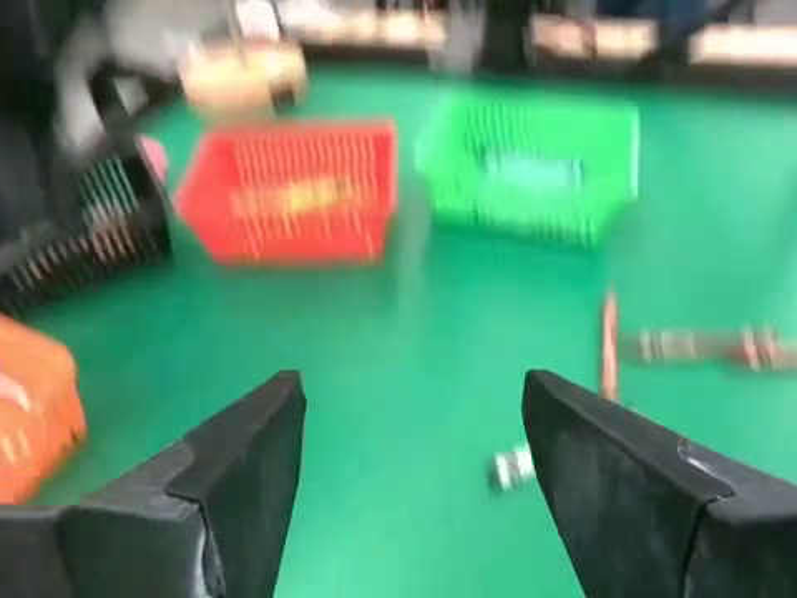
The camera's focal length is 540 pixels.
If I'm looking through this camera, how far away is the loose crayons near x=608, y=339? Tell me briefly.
Roughly 331 mm.

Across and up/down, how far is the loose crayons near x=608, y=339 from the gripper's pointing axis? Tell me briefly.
It's 140 mm to the right and 78 mm down.

